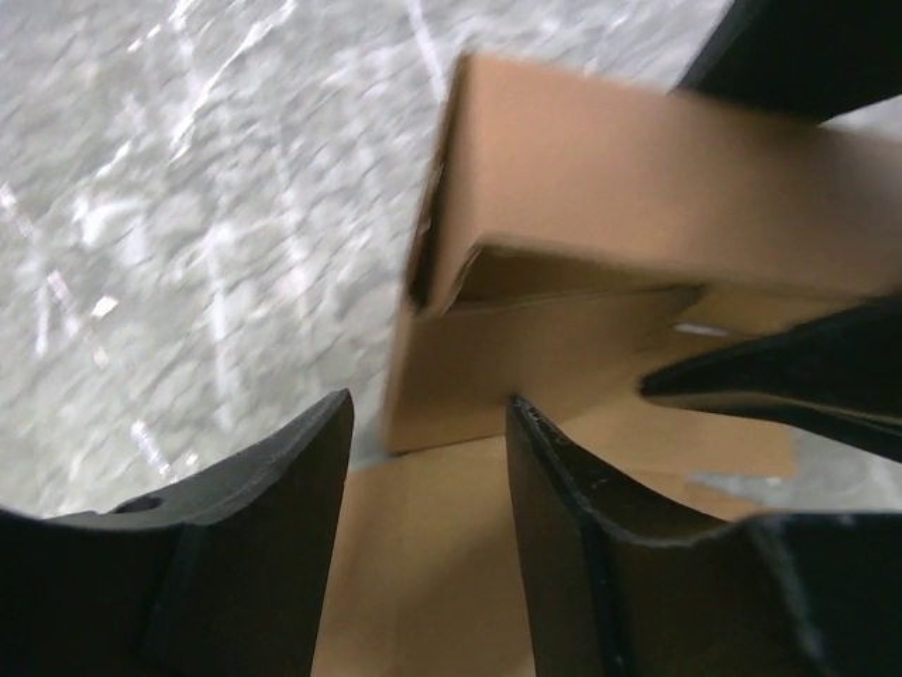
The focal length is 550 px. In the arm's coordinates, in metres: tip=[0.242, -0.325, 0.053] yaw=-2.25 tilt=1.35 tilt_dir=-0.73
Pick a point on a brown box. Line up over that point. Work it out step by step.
Brown box: at (599, 212)
Where the gripper would land: (427, 407)
Error right in the picture ≈ 0.016 m
Error up in the picture ≈ 0.010 m
Picture right, in the arm's axes = (cos(yaw), sin(yaw)) = (cos(-2.25), sin(-2.25)) = (-0.628, -0.778)
Picture up, in the arm's axes = (-sin(yaw), cos(yaw)) = (0.778, -0.628)
Move = error right · picture right + error up · picture up = 0.016 · (-0.628, -0.778) + 0.010 · (0.778, -0.628) = (-0.002, -0.019) m
Goal = tip + move = (0.242, -0.325) + (-0.002, -0.019) = (0.240, -0.344) m
Distance to move = √((-0.002)² + (-0.019)²) = 0.019 m
Lined up to begin with (within 0.02 m)? 0.019 < 0.02, so yes
